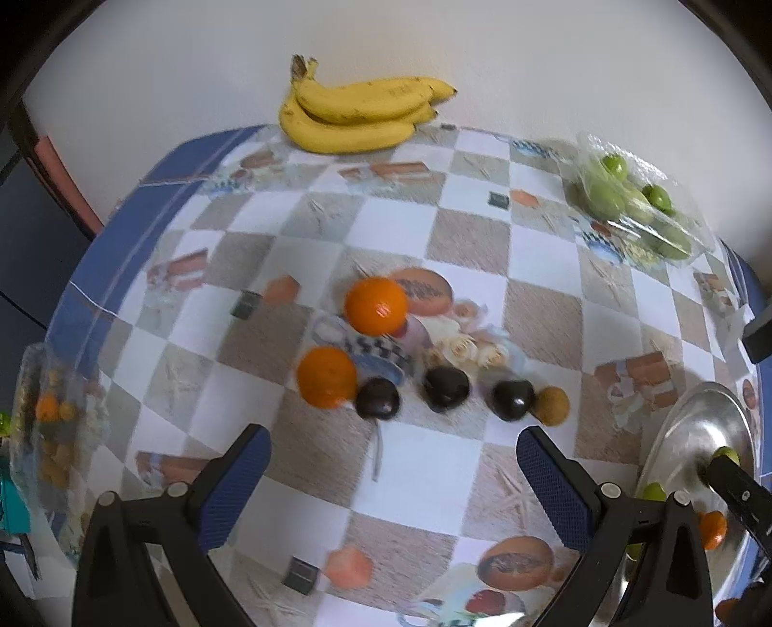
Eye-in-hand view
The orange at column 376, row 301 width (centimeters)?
3.9 cm.
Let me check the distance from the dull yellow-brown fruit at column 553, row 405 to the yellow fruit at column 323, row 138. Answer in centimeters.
34.7 cm.
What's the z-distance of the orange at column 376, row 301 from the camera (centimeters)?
17.6 cm.
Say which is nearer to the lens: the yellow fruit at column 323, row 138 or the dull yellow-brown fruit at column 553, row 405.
The dull yellow-brown fruit.
